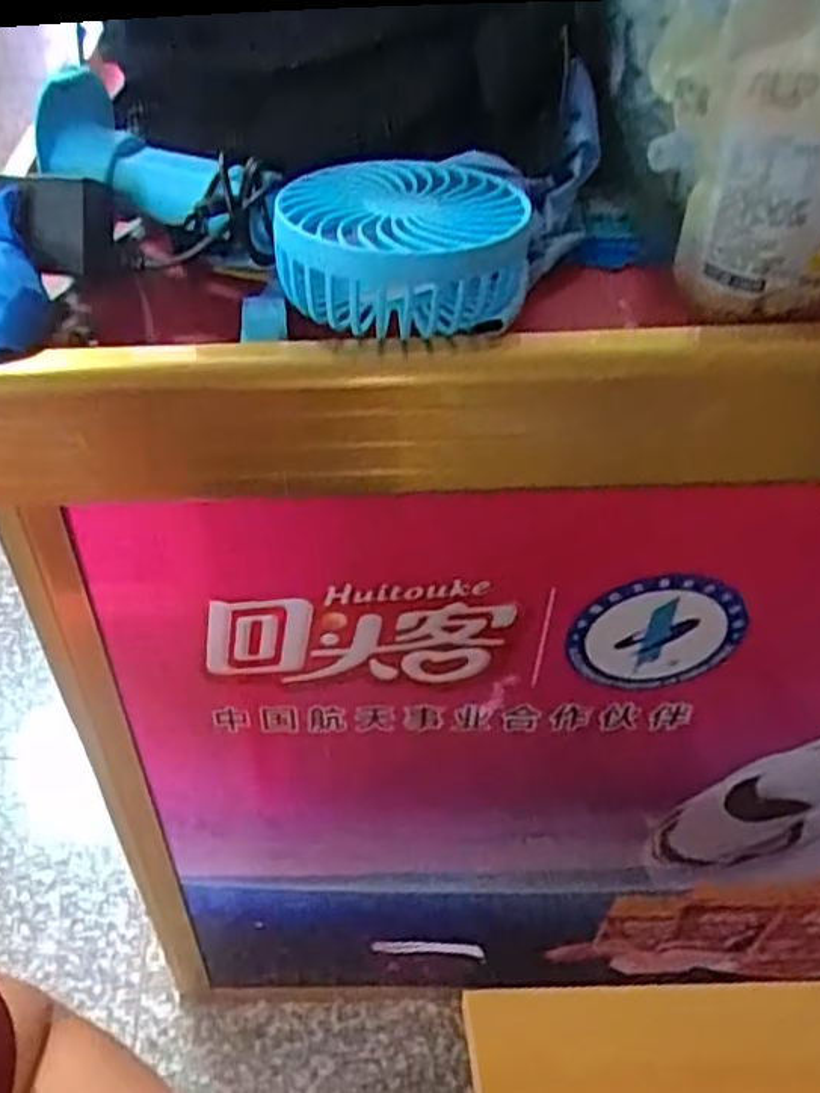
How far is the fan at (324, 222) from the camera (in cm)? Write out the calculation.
Edges: (37, 166), (530, 287)
Actual size ~ 24.0 cm
Size in the image = sqrt((530 - 37)**2 + (287 - 166)**2) = 508 px
Focal length ~ 910 px
Distance from the camera = focal length * actual size / size in the image = 910 * 24.0 / 508 = 43.0 cm
